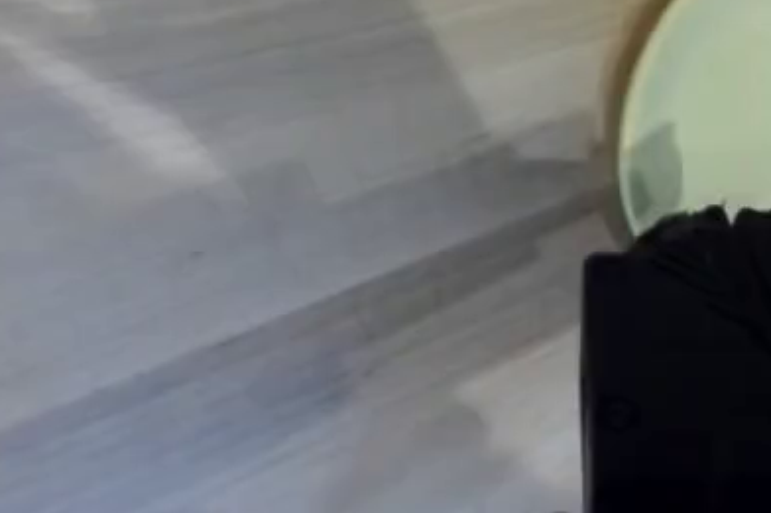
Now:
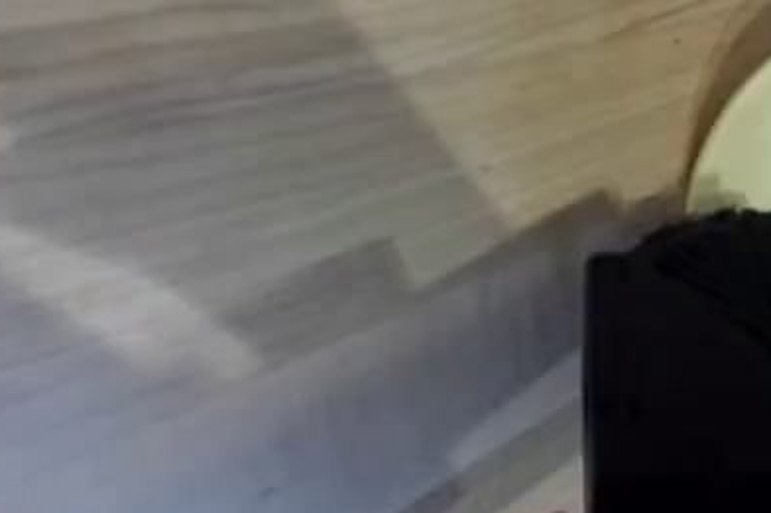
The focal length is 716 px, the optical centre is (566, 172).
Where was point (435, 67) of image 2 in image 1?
out of view
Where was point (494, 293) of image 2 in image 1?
[412, 110]
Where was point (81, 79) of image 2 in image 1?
out of view
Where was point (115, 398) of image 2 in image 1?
[45, 147]
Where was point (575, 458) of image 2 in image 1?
[511, 280]
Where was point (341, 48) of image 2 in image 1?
out of view
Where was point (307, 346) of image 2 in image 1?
[222, 130]
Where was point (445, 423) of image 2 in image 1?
[368, 223]
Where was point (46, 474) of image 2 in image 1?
out of view
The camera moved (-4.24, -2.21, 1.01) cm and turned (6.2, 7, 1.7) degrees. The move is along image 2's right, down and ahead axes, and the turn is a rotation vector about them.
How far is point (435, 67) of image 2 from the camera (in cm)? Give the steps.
Same point in image 1: out of view, so can't triangulate
Depth ≈ 13.5 cm
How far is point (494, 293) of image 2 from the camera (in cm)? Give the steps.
Same point in image 1: (412, 110)
Lens distortion: small
Corrected for the turn = (412, 110) rotated by (-6.2, -7, -1.7) degrees = (317, 193)
Disparity in x = 317 - 494 = -177 px
Pixels from centre = 317 - 566 = -249 px
Depth = (focal length × move right - pixels from centre × move ahead) / disparity = (716 × (-4.24) - (-249) × 1.01) / (-177) = (-3035.84 - (-251.49)) / (-177) = -2784.35 / (-177) = 15.7 cm
